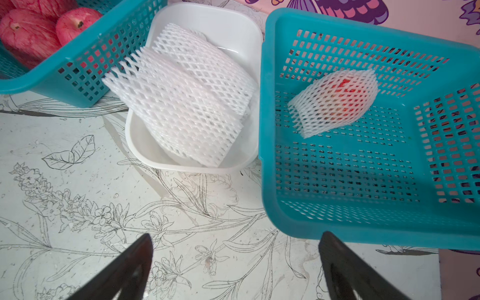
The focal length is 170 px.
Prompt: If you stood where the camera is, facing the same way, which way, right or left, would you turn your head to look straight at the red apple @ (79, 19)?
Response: Left.

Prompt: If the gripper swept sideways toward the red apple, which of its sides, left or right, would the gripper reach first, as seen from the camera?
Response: Right.

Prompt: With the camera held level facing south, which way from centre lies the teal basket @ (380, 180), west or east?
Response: West.

